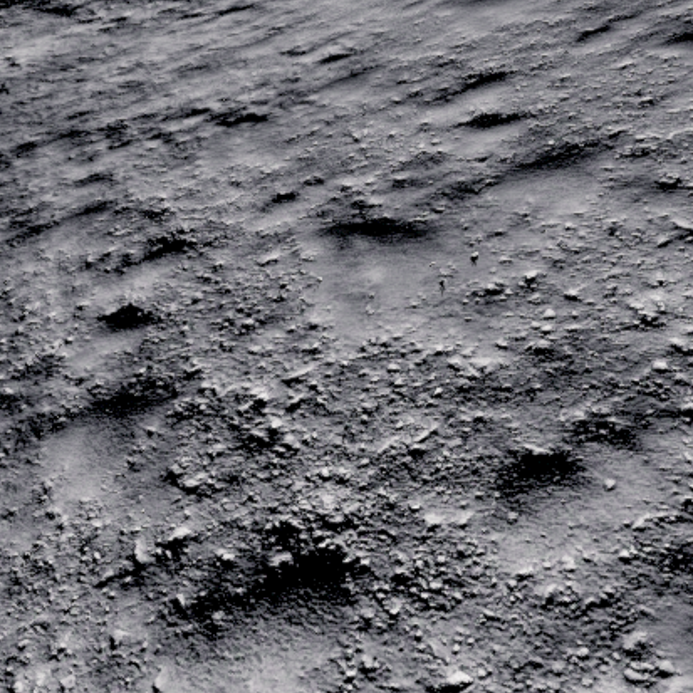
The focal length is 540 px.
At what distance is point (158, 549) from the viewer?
3152mm

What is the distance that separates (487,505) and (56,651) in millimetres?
2455

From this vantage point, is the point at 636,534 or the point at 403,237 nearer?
the point at 636,534

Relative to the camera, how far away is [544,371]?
3.17 meters

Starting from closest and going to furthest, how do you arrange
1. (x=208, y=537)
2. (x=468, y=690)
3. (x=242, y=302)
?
(x=468, y=690) → (x=208, y=537) → (x=242, y=302)

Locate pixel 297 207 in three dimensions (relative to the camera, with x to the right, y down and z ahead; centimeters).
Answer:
(-49, -141, 555)

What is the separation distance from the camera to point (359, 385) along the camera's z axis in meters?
3.56

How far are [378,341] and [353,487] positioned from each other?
3.78 ft

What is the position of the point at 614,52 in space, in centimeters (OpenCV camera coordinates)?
(286, -311, 576)

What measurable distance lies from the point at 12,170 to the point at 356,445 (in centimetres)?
962

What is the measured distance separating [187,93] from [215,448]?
8332mm

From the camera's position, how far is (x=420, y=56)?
24.5ft

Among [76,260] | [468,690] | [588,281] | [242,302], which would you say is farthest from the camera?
[76,260]

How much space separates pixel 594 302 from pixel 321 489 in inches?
82.1

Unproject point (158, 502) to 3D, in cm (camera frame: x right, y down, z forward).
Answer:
(-119, 100, 340)

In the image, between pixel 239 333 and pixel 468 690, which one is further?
pixel 239 333

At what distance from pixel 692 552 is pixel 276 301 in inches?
131

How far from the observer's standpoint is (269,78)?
351 inches

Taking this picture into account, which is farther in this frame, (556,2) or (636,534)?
(556,2)

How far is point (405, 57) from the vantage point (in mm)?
7614

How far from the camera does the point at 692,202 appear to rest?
3.79 meters

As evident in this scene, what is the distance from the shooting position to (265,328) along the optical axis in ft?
14.2

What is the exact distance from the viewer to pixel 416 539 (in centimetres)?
270
